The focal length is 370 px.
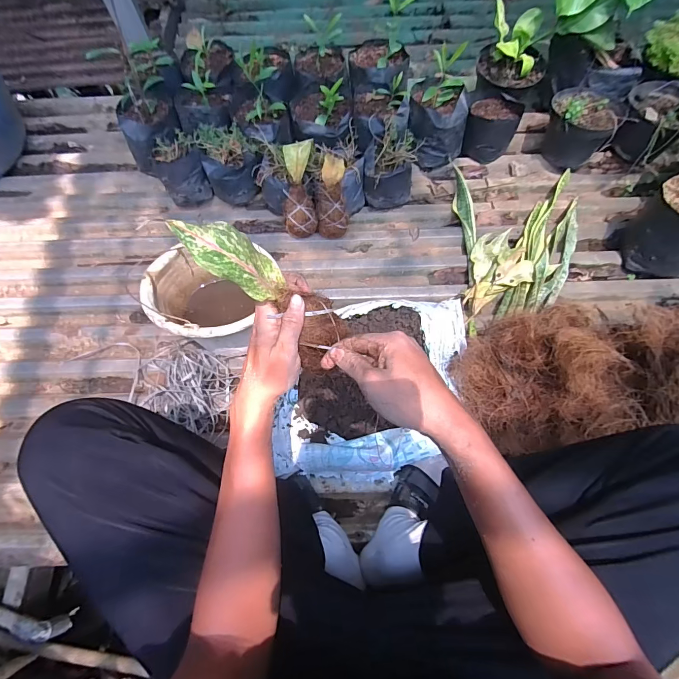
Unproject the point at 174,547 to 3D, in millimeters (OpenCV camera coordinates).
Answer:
(-179, 226, 400)

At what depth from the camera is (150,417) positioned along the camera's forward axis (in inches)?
18.45

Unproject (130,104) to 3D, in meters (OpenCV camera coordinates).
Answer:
(-0.518, -0.580, 0.910)

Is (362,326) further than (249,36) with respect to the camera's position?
No

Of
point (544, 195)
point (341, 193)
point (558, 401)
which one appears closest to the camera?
point (558, 401)

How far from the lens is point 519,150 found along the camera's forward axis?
1.036 m

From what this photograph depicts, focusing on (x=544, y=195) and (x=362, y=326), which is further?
(x=544, y=195)

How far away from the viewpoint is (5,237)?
0.947 metres

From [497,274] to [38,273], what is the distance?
3.575 ft

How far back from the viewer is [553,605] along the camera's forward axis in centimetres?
29.4

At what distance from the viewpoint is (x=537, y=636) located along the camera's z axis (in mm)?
308

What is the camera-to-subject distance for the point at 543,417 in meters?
0.618

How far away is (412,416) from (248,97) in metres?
0.980

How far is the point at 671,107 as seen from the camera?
2.979ft

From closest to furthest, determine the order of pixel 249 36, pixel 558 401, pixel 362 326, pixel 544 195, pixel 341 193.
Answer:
1. pixel 558 401
2. pixel 362 326
3. pixel 341 193
4. pixel 544 195
5. pixel 249 36

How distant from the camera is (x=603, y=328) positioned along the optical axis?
766mm

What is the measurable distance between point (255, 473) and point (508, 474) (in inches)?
9.39

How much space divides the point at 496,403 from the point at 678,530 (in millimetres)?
318

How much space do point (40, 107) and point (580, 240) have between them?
1.613 m

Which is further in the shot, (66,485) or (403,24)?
(403,24)

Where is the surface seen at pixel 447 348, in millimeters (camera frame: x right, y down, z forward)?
(214, 18, 725)

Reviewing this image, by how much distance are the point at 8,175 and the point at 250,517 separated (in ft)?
4.183

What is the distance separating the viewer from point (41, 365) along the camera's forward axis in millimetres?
797
